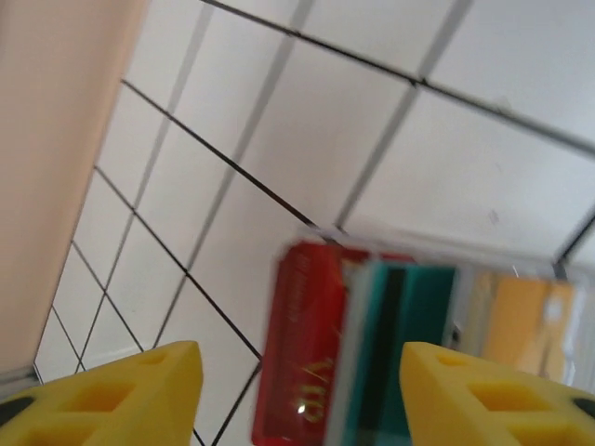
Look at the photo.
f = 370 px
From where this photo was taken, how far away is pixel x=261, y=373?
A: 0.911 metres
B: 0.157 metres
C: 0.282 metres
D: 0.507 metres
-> B
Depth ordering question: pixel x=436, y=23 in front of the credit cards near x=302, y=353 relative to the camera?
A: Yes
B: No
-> B
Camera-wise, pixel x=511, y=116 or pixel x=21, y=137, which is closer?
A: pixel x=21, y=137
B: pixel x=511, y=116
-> B
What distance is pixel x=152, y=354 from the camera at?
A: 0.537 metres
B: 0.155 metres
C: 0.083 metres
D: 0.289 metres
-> C
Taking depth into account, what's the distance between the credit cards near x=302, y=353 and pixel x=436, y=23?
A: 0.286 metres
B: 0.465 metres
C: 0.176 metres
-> C
